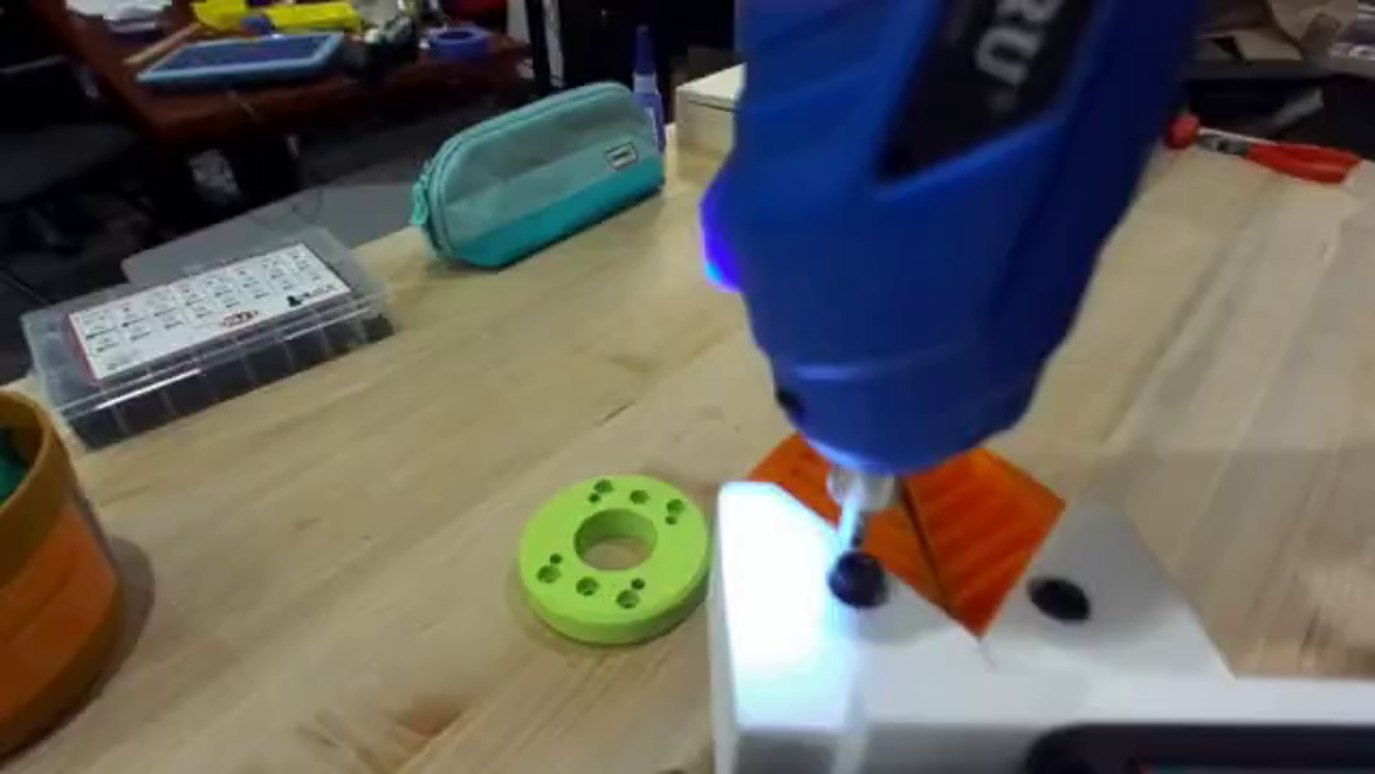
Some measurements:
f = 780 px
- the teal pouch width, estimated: 104 mm
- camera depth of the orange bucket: 291 mm
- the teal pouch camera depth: 626 mm
